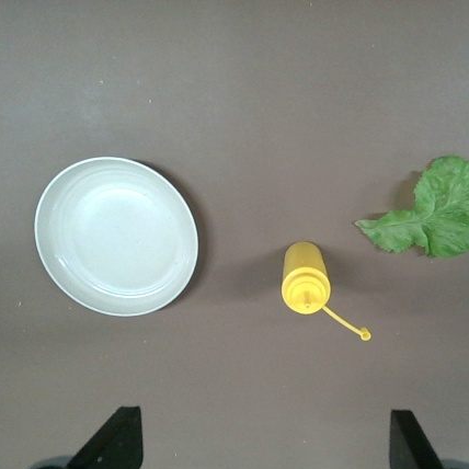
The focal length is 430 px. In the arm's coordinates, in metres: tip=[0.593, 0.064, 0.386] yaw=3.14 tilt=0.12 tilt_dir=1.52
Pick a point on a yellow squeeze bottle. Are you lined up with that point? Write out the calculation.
Yellow squeeze bottle: pixel (306, 278)
Where the gripper would land: (287, 241)
Gap right in the picture: about 0.020 m
Gap up in the picture: about -0.011 m
Picture right, in the arm's axes = (cos(yaw), sin(yaw)) = (cos(3.14), sin(3.14)) = (-1.000, 0.002)
Picture up, in the arm's axes = (-sin(yaw), cos(yaw)) = (-0.002, -1.000)
Move = gap right * picture right + gap up * picture up = 0.020 * (-1.000, 0.002) + (-0.011) * (-0.002, -1.000) = (-0.020, 0.011) m
Target = tip + move = (0.593, 0.064) + (-0.020, 0.011) = (0.573, 0.075) m
Length of the move = sqrt((-0.020)^2 + 0.011^2) = 0.023 m
Lined up (within 0.02 m)? 0.023 >= 0.02, so no
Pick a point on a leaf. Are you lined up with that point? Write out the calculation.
Leaf: pixel (449, 218)
Where the gripper would land: (287, 241)
Gap right in the picture: about 0.200 m
Gap up in the picture: about 0.027 m
Picture right, in the arm's axes = (cos(yaw), sin(yaw)) = (cos(3.14), sin(3.14)) = (-1.000, 0.002)
Picture up, in the arm's axes = (-sin(yaw), cos(yaw)) = (-0.002, -1.000)
Move = gap right * picture right + gap up * picture up = 0.200 * (-1.000, 0.002) + 0.027 * (-0.002, -1.000) = (-0.200, -0.027) m
Target = tip + move = (0.593, 0.064) + (-0.200, -0.027) = (0.393, 0.037) m
Length of the move = sqrt((-0.200)^2 + (-0.027)^2) = 0.202 m
Lined up (within 0.02 m)? 0.202 >= 0.02, so no
